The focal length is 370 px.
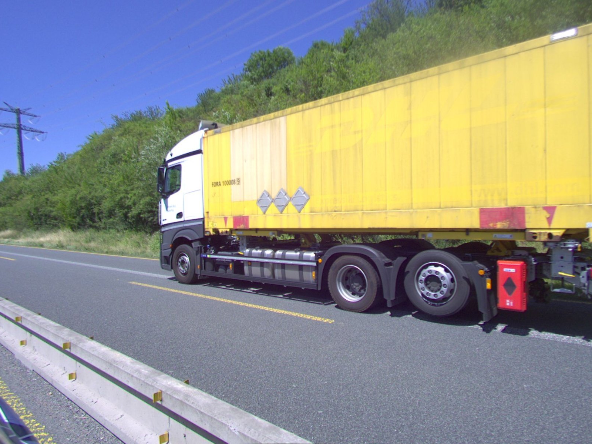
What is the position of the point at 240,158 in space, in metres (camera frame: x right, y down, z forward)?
(-1.17, -1.30, 7.75)

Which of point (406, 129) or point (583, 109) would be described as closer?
point (583, 109)

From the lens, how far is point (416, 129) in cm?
533

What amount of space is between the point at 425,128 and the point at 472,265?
191 centimetres

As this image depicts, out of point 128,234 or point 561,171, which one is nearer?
point 561,171

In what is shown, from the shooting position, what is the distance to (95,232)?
97.4ft

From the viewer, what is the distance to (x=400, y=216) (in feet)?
17.9

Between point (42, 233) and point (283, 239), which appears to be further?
point (42, 233)

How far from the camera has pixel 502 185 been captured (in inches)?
182

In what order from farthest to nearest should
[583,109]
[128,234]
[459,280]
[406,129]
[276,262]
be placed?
[128,234] → [276,262] → [406,129] → [459,280] → [583,109]

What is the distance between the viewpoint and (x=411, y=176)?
5.34m

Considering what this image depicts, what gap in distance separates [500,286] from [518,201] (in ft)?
3.51

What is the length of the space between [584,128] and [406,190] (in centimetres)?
209

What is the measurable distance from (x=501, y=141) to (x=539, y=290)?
179cm

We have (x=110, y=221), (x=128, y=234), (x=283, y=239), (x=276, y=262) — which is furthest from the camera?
(x=110, y=221)

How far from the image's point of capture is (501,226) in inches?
184

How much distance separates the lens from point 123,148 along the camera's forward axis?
1388 inches

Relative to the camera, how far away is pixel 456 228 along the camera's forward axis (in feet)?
16.6

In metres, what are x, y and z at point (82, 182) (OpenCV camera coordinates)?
(-19.27, -3.49, 32.95)

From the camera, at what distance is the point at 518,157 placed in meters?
4.49

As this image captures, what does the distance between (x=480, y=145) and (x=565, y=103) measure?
937 millimetres

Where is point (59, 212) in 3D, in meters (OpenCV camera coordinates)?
(-21.85, -0.81, 33.69)

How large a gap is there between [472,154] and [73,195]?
3275 centimetres
